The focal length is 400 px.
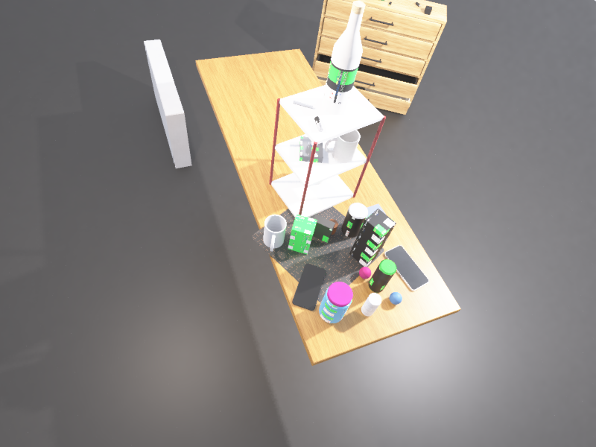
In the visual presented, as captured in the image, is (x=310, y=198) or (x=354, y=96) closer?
(x=354, y=96)

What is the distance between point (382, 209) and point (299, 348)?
2.651ft

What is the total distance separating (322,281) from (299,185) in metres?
0.396

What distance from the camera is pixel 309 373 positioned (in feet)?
5.942

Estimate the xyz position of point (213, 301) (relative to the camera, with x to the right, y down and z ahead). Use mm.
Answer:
(-414, 381, 1949)

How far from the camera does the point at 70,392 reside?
165.0 cm

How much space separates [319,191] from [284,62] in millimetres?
807

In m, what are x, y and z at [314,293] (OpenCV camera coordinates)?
(0.053, 0.219, 1.251)

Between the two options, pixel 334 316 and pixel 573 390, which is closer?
pixel 334 316

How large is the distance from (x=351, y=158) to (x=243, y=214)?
3.529 feet

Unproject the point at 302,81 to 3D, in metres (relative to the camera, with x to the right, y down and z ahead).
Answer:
(0.023, -0.663, 1.861)

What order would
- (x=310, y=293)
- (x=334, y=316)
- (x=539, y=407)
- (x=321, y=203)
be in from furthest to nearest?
(x=539, y=407), (x=321, y=203), (x=310, y=293), (x=334, y=316)

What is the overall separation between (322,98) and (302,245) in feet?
1.516

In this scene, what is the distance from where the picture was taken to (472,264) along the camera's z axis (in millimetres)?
2260

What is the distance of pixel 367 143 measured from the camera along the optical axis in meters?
2.715

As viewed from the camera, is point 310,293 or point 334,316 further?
point 310,293

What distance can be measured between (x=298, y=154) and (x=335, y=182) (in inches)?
10.13

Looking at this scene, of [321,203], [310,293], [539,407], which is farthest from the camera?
[539,407]

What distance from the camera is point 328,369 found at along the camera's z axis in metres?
1.831

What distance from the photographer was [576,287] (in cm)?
225.4

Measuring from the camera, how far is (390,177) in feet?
8.400

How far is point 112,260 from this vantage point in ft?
6.579

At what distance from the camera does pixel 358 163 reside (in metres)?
1.328
